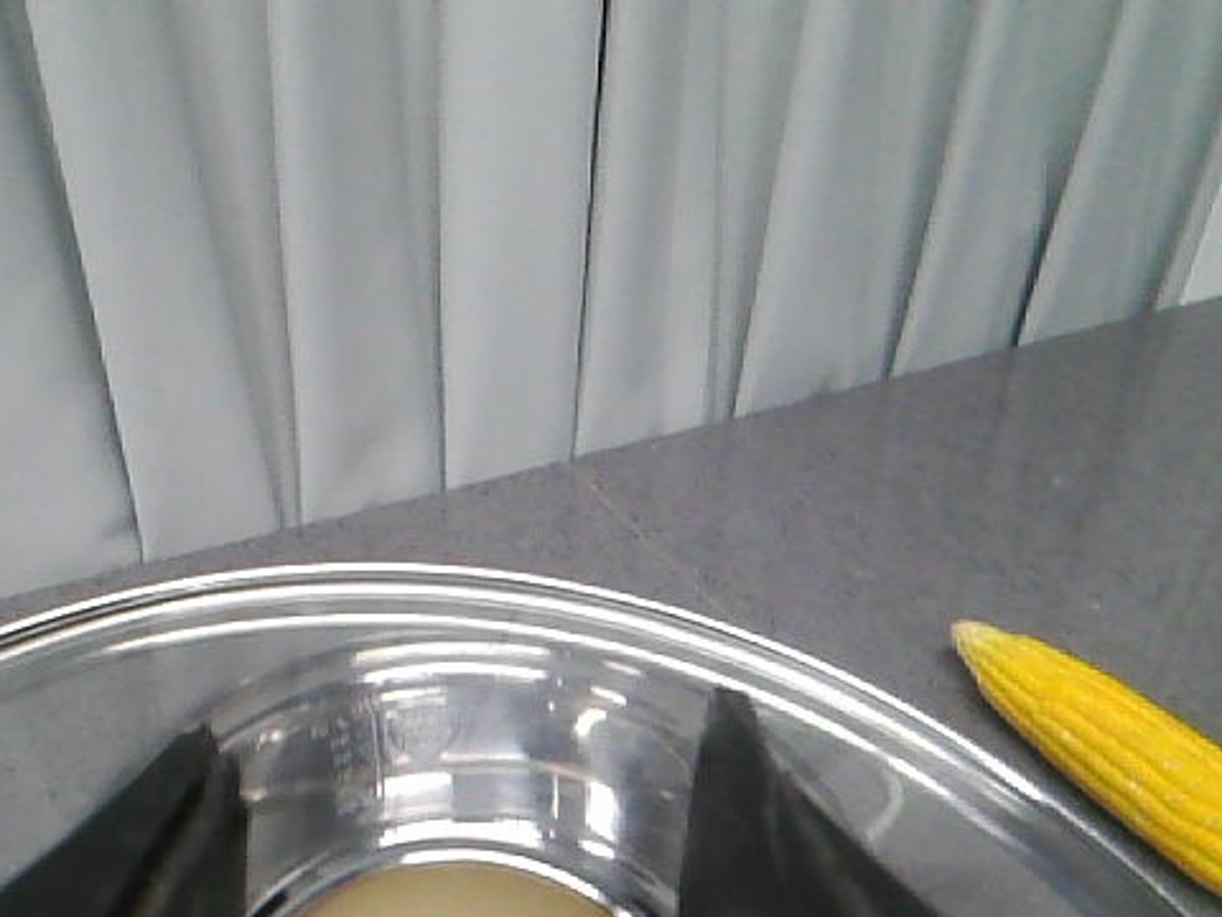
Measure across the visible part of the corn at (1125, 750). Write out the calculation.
True span ≈ 4.9 cm
Edges: (1092, 798), (1156, 706)
Span in the image = √((1156 - 1092)² + (798 - 706)²) = 112 px
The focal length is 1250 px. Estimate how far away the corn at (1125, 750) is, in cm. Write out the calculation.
Depth = focal length · true span / span in the image = 1250 · 4.9 / 112 = 54.7 cm
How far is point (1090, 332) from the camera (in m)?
0.985
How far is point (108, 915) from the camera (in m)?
0.084
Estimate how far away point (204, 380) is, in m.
0.669
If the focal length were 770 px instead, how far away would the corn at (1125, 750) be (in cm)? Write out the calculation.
Depth = focal length · true span / span in the image = 770 · 4.9 / 112 = 33.7 cm
